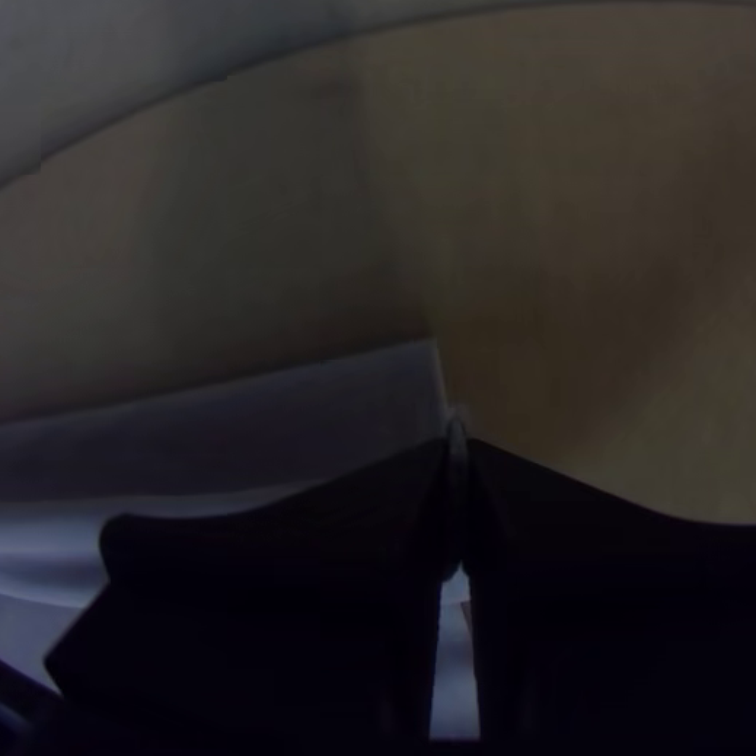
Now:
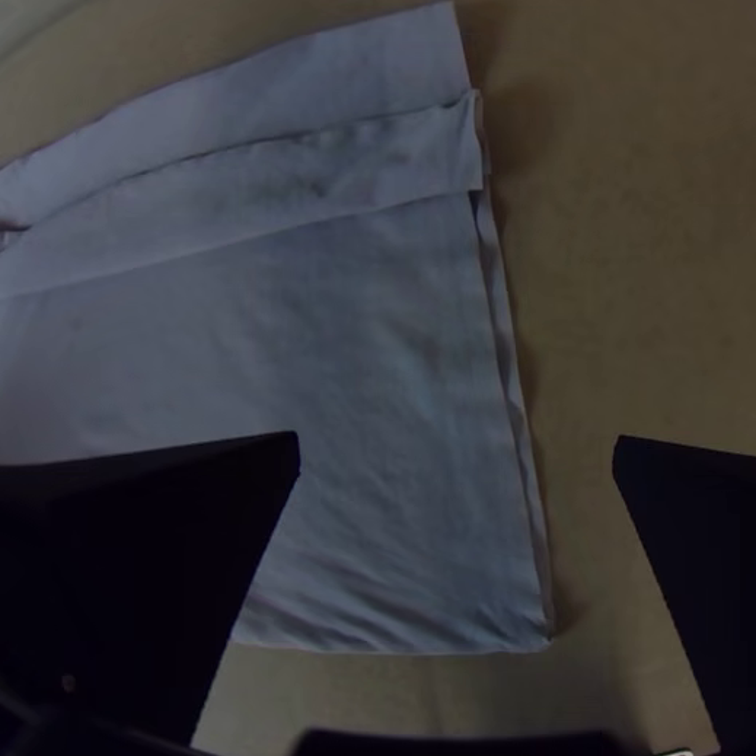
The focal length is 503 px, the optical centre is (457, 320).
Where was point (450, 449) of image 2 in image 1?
out of view
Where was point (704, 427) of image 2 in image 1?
out of view
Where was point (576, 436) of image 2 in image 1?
out of view
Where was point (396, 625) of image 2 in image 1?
out of view
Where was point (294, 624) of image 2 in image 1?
out of view
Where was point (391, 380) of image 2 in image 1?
out of view
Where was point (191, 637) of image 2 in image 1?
on the gripper
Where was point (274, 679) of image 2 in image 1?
out of view
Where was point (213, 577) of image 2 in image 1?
on the gripper
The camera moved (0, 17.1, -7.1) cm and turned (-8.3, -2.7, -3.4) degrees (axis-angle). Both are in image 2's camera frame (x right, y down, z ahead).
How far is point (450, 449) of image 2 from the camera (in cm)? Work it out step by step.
In image 1: out of view, so can't triangulate
Estimated depth ~ 22.8 cm
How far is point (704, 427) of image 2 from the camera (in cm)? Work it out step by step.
In image 1: out of view, so can't triangulate
Estimated depth ~ 22.1 cm
